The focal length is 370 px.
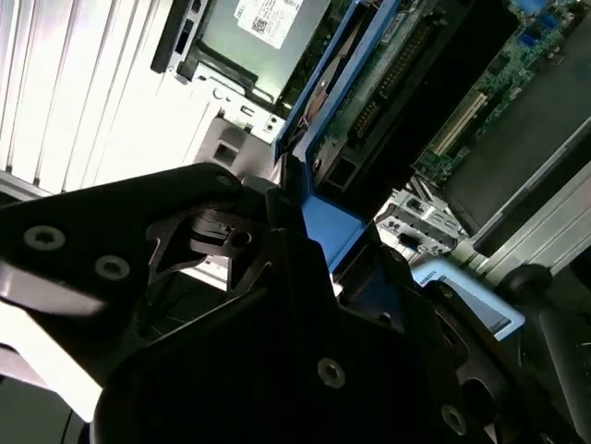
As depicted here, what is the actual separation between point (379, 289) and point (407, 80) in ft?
0.22

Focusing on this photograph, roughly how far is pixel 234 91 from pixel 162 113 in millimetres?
225

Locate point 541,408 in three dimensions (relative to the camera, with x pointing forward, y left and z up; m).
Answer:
(0.092, -0.063, -0.048)

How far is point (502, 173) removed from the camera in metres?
0.38

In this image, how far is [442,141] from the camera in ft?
1.50

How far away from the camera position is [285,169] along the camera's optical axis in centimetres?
14.7

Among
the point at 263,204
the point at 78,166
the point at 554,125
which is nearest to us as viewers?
the point at 263,204

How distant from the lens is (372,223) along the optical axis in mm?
146

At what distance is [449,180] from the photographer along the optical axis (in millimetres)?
486

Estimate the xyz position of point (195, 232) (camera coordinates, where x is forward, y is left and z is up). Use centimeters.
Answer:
(10.6, 2.9, -0.4)

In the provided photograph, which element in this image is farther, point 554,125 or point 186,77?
point 554,125

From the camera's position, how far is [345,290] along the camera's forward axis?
13.0 centimetres

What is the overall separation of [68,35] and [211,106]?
0.19 m

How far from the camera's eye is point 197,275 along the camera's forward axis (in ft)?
2.01

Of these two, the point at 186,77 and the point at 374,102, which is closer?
the point at 374,102

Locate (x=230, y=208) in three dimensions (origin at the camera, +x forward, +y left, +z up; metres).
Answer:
(0.109, 0.019, 0.003)

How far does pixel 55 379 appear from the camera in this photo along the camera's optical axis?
66mm

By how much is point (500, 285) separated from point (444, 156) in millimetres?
268

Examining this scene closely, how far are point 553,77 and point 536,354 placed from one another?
1.90 m

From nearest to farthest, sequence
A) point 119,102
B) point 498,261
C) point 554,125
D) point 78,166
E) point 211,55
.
point 211,55 → point 554,125 → point 119,102 → point 78,166 → point 498,261

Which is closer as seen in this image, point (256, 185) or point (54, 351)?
point (54, 351)

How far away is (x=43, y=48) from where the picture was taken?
0.44 m

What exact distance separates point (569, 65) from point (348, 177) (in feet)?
1.30
